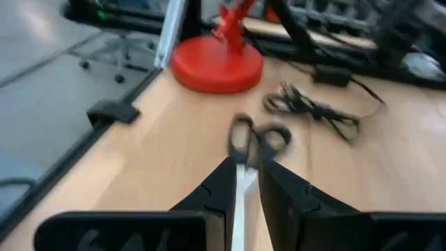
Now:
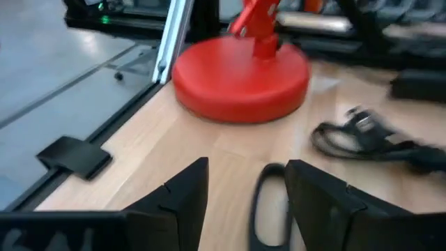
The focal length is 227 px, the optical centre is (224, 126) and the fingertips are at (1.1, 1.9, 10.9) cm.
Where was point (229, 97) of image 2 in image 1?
[213, 77]
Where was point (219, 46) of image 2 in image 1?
[203, 43]
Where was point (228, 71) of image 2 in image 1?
[210, 60]
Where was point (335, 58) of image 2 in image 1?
[278, 55]
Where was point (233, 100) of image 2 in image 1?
[215, 78]
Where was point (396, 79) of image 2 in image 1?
[316, 70]
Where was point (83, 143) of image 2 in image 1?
[119, 103]
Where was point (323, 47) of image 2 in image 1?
[271, 48]
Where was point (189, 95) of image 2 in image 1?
[186, 75]
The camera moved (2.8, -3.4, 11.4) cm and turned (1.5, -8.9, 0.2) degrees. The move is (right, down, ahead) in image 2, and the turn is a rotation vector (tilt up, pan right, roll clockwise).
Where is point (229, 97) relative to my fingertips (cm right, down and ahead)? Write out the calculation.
Same point in image 1: (213, 77)
Lens distortion: small
With the camera's turn undone = (213, 77) rotated by (-1.5, 8.9, -0.2) degrees = (248, 83)
Parallax in x = 248 - 229 = 19 px
Pixels from centre = 248 - 224 = 24 px
Depth = (focal length * move right - pixels from centre * move ahead) / parallax = (227 * 2.8 - 24 * 11.4) / 19 = (635.6 - 273.6) / 19 = 362 / 19 = 19.1 cm
Right of the camera = (x - centre x) * depth / focal length = (229 - 224) * 19.1 / 227 = 0.4 cm
Down from the camera = (y - centre y) * depth / focal length = (97 - 126) * 19.1 / 227 = -2.4 cm
Offset = (right, down, depth) - fingertips = (0.4, -2.4, 19.1) - (1.1, 1.9, 10.9) = (-0.7, -4.3, 8.2) cm
Would the fingertips close on that exact spot? no
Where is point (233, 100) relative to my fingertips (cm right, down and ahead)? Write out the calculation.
Same point in image 1: (215, 78)
Lens distortion: small
With the camera's turn undone = (215, 78) rotated by (-1.5, 8.9, -0.2) degrees = (250, 84)
Parallax in x = 250 - 233 = 17 px
Pixels from centre = 250 - 224 = 26 px
Depth = (focal length * move right - pixels from centre * move ahead) / parallax = (227 * 2.8 - 26 * 11.4) / 17 = (635.6 - 296.4) / 17 = 339.2 / 17 = 20.0 cm
Right of the camera = (x - centre x) * depth / focal length = (233 - 224) * 20.0 / 227 = 0.8 cm
Down from the camera = (y - centre y) * depth / focal length = (100 - 126) * 20.0 / 227 = -2.3 cm
Offset = (right, down, depth) - fingertips = (0.8, -2.3, 20.0) - (1.1, 1.9, 10.9) = (-0.3, -4.2, 9.1) cm
Would the fingertips close on that exact spot? no
